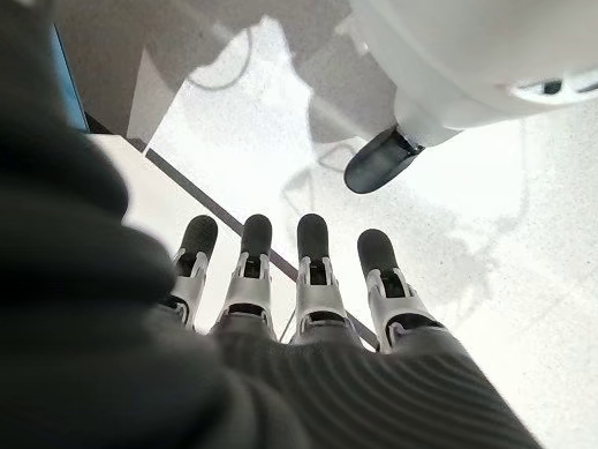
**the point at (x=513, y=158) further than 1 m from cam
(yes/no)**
no

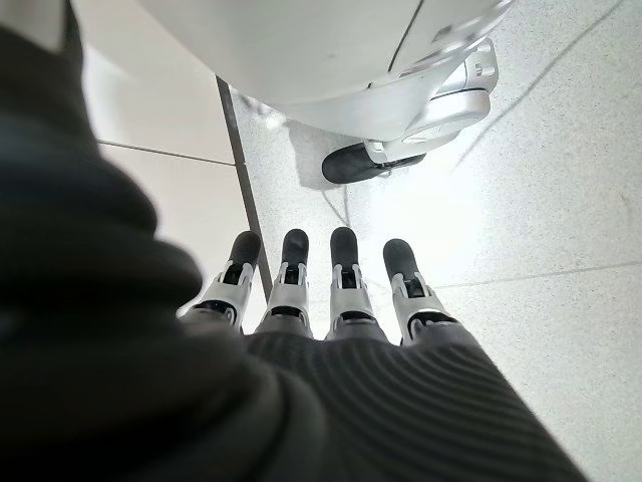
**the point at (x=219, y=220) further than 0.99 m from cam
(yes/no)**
no

